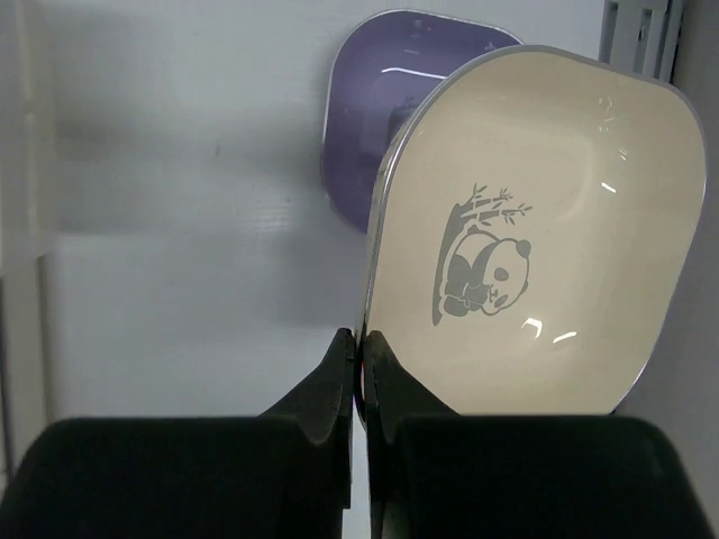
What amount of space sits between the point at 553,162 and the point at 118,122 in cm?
27.1

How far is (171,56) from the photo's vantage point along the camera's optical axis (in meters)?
0.289

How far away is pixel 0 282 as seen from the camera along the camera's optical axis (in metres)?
0.275

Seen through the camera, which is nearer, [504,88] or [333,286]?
[504,88]

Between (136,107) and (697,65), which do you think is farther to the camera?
(697,65)

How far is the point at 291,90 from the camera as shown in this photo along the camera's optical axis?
30.2 cm

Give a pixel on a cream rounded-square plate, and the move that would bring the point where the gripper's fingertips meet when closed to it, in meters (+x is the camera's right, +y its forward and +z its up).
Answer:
(551, 225), offset (0.081, 0.040, 0.043)

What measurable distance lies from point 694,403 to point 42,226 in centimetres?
50.3

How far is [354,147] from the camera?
31.3 cm

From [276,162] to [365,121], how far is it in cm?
6.9

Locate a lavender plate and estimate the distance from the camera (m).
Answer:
(376,135), 0.314 m

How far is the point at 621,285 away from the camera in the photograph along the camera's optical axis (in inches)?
7.76

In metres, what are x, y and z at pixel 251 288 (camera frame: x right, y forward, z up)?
(-0.084, 0.319, -0.009)

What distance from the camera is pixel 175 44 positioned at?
0.288 metres

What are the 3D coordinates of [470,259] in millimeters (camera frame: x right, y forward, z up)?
(42, 180, 6)

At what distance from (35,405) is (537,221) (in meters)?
0.335

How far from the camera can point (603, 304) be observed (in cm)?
20.0

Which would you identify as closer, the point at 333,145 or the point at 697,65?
the point at 333,145

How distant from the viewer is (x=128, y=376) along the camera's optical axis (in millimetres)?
316
